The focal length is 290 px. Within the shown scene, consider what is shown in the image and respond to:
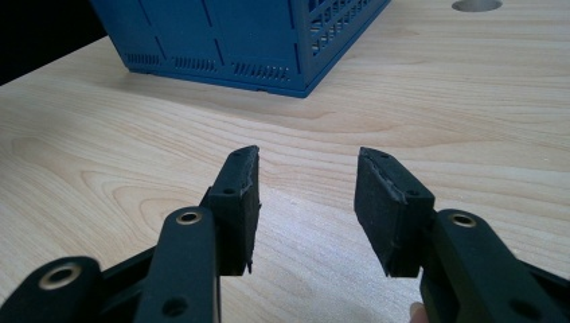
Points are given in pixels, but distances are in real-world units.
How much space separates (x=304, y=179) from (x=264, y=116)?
0.080 metres

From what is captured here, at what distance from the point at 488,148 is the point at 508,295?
153 mm

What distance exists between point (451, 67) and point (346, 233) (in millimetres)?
185

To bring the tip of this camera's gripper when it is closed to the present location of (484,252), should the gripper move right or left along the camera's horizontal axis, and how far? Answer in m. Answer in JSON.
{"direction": "right", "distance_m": 0.031}

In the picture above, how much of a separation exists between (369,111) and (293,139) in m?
0.062

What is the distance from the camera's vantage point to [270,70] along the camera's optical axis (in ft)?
0.815

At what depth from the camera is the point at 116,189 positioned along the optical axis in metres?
0.202

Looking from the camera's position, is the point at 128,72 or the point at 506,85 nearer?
the point at 506,85

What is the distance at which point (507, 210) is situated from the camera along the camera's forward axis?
14.2 centimetres

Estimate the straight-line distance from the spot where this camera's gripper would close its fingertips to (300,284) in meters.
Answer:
0.054

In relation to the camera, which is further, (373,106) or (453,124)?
(373,106)

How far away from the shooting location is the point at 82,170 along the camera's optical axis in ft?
0.738

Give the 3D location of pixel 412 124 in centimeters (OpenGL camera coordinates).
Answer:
(8.7, 2.5, -20.0)

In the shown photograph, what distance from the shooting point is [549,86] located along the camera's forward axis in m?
0.206

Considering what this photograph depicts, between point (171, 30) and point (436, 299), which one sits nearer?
point (436, 299)

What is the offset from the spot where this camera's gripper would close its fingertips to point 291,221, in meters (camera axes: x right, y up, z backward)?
(-0.005, -0.026, -0.046)

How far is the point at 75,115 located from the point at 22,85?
0.568ft

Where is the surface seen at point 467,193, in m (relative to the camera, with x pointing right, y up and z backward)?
(0.096, -0.017, -0.153)

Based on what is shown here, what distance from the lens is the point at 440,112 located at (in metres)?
0.204

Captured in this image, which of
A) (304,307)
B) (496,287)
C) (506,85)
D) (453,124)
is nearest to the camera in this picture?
(496,287)

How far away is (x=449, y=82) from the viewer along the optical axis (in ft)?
0.752

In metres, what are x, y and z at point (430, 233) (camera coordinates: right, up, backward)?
(0.036, -0.018, -0.072)

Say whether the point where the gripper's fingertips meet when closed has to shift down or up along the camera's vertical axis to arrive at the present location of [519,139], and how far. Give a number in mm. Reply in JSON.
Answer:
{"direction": "up", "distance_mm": 20}

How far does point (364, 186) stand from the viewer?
9.5 centimetres

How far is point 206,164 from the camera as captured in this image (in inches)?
8.08

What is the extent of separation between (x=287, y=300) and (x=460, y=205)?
99mm

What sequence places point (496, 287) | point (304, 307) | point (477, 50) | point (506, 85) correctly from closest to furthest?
1. point (496, 287)
2. point (304, 307)
3. point (506, 85)
4. point (477, 50)
